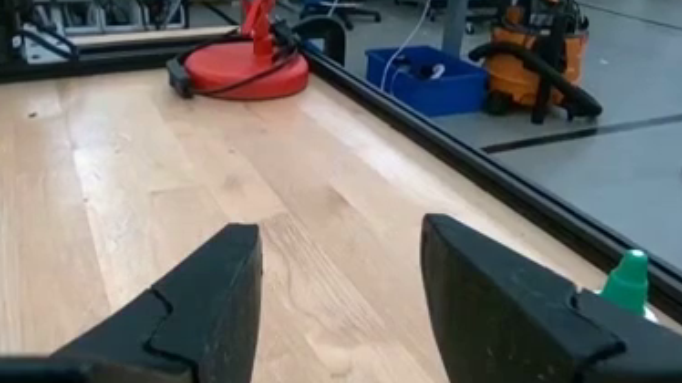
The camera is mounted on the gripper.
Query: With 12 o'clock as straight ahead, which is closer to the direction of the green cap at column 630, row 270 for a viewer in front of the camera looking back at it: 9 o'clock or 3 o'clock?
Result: 9 o'clock
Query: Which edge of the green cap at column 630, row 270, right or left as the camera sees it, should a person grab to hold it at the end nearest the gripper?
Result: left
